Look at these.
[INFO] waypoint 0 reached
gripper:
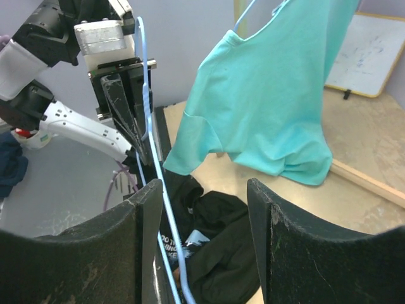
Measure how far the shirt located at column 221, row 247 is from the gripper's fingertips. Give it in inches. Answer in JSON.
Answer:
{"answer_in": 17.0}
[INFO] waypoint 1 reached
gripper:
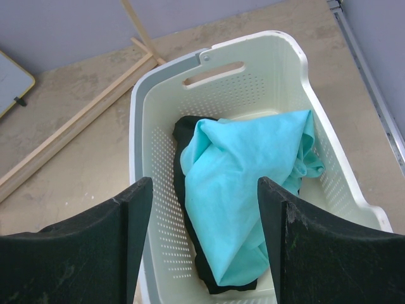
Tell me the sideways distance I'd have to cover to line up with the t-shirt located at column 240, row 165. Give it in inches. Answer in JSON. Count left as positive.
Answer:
{"left_in": -1.8}
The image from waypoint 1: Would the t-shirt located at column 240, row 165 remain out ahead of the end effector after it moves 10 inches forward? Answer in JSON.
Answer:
{"answer": false}
